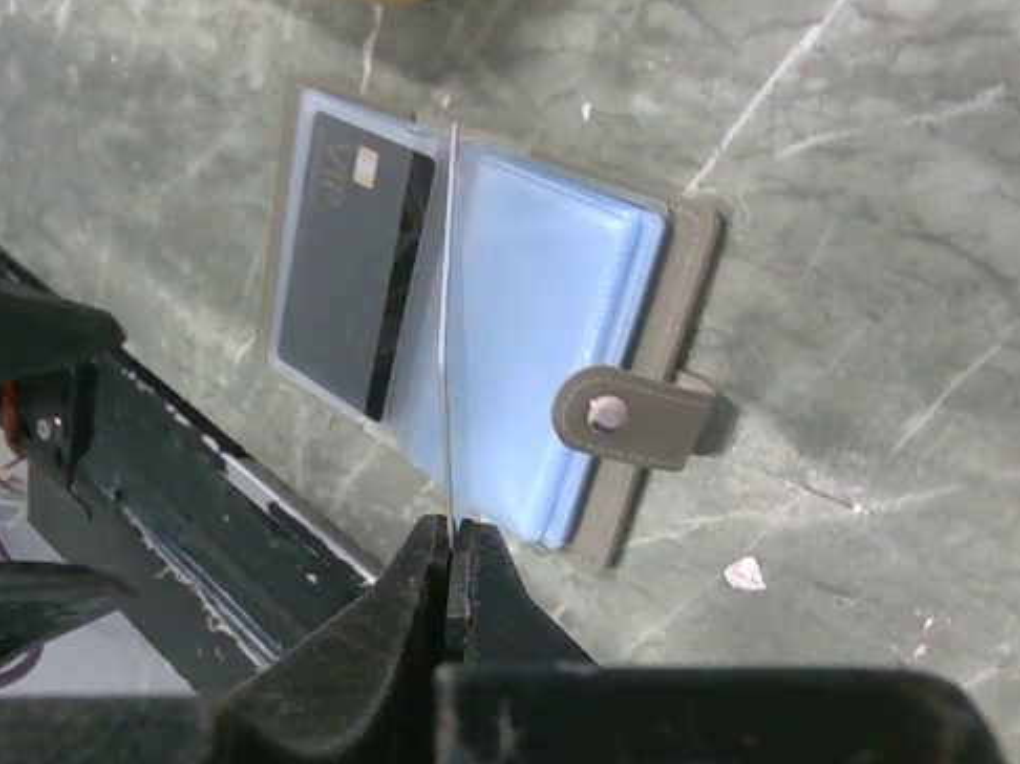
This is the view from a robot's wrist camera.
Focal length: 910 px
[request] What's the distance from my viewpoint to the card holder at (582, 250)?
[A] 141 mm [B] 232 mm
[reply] B
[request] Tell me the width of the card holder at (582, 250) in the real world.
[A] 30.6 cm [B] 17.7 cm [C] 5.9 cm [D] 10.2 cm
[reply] D
